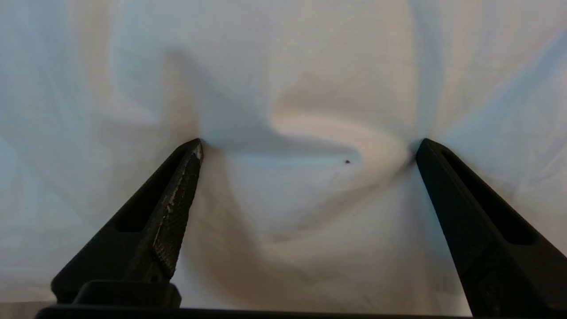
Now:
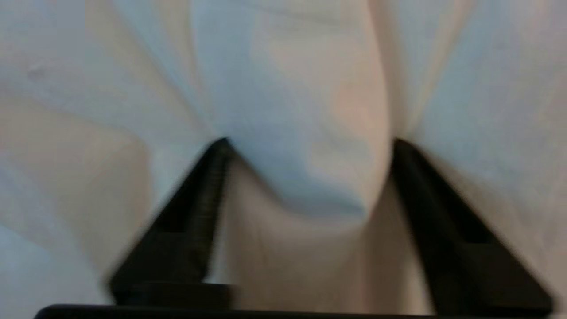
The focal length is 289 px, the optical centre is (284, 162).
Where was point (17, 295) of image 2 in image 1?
out of view
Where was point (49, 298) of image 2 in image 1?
out of view
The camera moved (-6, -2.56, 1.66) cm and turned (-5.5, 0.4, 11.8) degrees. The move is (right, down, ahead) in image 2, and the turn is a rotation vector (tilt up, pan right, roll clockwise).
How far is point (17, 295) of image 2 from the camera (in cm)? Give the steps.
Match in image 1: out of view, so can't triangulate
Depth by eye ≈ 15.9 cm
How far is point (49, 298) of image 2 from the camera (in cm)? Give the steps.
Match in image 1: out of view, so can't triangulate
Depth by eye ≈ 15.6 cm
